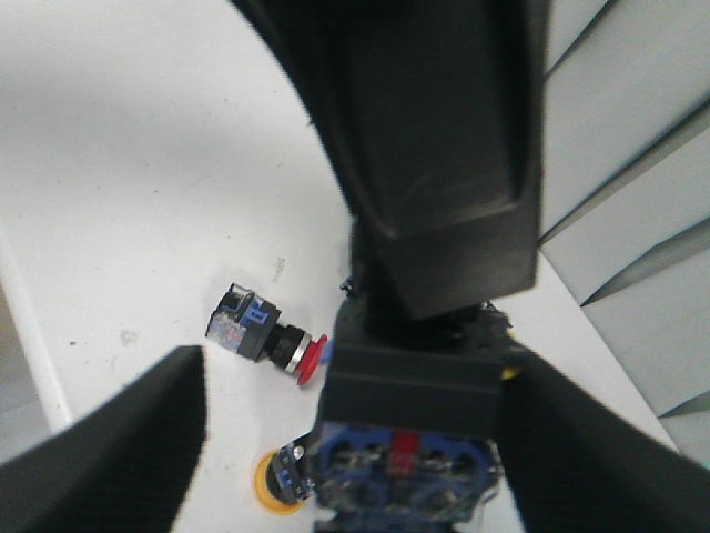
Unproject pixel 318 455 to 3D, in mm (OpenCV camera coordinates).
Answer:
(-6, 39, 106)

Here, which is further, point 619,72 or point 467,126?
point 619,72

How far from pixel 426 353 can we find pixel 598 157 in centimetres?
48.0

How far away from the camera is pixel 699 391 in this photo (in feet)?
1.647

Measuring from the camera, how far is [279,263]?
443mm

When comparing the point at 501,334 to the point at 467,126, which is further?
the point at 501,334

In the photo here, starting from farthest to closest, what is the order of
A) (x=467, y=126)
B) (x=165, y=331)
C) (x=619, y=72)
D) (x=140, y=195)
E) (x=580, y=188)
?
1. (x=580, y=188)
2. (x=619, y=72)
3. (x=140, y=195)
4. (x=165, y=331)
5. (x=467, y=126)

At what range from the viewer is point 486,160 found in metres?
0.077

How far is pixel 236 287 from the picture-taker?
0.375m

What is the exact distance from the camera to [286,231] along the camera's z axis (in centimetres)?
46.3

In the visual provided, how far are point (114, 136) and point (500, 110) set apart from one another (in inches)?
16.65

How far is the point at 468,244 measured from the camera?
0.084 m

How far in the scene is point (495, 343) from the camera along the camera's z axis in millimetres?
105

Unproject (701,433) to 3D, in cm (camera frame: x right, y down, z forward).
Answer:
(32.7, 16.8, 51.5)

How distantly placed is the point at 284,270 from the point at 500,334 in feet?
1.130

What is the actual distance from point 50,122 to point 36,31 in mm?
98

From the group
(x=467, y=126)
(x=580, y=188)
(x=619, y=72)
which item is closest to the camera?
(x=467, y=126)

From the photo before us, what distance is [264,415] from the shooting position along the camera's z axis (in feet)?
1.224

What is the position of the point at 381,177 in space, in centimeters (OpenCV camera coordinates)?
(0.4, -1.1, 7.8)

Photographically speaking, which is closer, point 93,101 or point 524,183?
point 524,183

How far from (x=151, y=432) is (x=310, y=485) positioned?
23.2cm

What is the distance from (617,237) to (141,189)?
1.391ft

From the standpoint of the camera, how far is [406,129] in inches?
2.95
